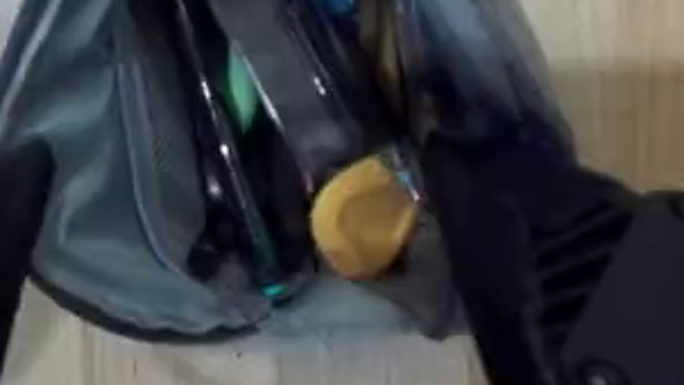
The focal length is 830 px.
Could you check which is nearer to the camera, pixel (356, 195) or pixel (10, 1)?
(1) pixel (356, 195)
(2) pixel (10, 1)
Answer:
1
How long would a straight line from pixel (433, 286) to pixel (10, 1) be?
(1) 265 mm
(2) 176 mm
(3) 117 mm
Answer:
2
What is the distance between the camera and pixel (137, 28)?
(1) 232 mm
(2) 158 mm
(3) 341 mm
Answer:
1
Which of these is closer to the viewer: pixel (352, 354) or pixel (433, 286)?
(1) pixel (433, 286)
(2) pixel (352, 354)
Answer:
1
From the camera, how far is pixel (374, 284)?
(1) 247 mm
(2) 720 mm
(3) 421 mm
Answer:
1
